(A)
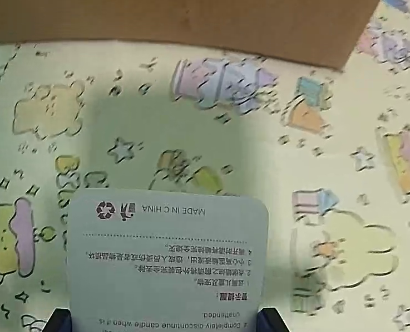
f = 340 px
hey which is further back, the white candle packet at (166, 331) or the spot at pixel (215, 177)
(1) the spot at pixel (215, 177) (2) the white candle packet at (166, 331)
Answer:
(1) the spot at pixel (215, 177)
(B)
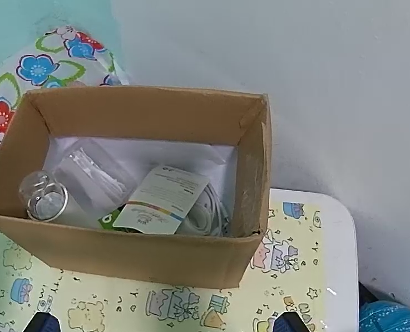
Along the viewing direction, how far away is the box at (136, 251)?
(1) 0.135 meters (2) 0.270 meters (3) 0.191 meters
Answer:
(2) 0.270 meters
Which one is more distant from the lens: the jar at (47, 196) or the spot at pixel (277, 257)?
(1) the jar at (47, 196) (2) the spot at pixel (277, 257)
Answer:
(2) the spot at pixel (277, 257)
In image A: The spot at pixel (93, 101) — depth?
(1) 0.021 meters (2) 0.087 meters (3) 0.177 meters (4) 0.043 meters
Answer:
(3) 0.177 meters
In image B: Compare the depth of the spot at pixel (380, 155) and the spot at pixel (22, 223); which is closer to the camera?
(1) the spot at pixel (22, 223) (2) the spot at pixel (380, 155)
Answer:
(1) the spot at pixel (22, 223)
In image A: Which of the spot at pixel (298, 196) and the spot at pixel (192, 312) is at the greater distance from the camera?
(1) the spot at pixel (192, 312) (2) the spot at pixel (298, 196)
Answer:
(2) the spot at pixel (298, 196)
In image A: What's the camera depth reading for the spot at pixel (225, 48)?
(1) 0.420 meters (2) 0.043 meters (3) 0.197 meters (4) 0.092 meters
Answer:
(3) 0.197 meters
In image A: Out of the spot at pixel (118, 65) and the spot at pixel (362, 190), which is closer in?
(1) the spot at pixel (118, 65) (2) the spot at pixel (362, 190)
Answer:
(2) the spot at pixel (362, 190)
